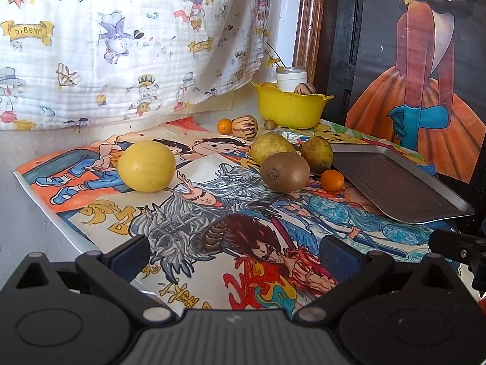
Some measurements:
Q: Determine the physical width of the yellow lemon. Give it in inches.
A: roughly 2.3 inches
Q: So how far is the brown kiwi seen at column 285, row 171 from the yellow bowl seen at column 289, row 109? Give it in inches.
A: Somewhere around 14.1 inches.
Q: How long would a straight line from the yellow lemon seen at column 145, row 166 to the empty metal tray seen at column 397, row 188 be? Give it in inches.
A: Roughly 14.8 inches in a straight line.
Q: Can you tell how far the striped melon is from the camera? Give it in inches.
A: I'd say 19.7 inches.
